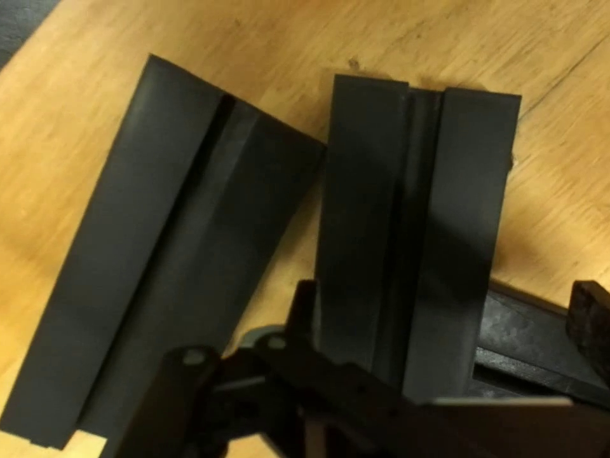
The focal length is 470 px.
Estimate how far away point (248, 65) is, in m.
0.16
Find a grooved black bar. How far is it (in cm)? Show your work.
Position in the image: (168, 116)
Opposite edges: (73, 241), (143, 271)
Size in pixels = √((143 - 73)² + (271 - 241)²) = 76 px
True size ≈ 2.5 cm
Depth = focal length × true size / size in pixels = 470 × 2.5 / 76 = 15.5 cm
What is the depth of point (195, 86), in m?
0.15
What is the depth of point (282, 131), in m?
0.16
